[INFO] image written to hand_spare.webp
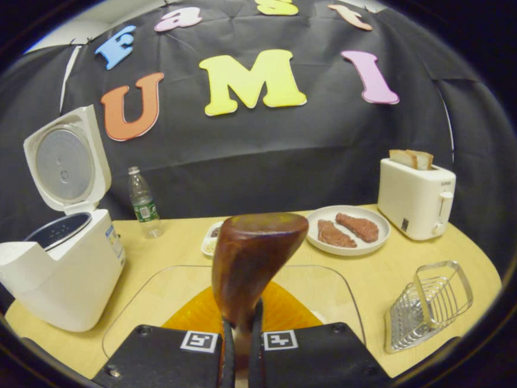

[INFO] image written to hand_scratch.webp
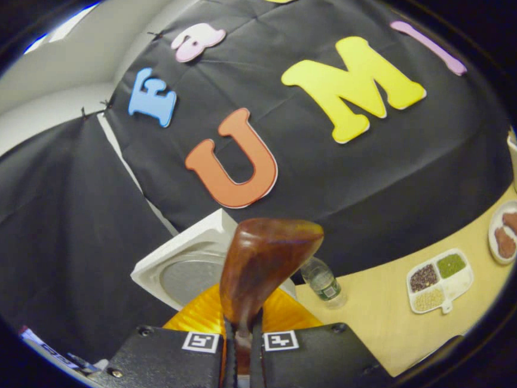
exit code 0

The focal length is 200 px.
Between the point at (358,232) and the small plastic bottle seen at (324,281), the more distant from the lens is the point at (358,232).
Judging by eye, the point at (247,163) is 0.56 m from the camera.
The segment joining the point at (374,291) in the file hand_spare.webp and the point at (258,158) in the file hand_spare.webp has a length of 0.54 m.
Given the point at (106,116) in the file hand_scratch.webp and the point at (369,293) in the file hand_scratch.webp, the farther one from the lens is the point at (106,116) in the file hand_scratch.webp.
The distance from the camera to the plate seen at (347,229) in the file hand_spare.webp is 0.45 m.
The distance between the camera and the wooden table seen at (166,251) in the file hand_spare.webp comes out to 0.42 m.
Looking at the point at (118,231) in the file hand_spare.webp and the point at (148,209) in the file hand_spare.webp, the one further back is the point at (118,231) in the file hand_spare.webp.
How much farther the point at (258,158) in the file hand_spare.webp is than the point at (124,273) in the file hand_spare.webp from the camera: 0.31 m.
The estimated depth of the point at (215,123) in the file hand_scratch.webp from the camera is 0.57 m.
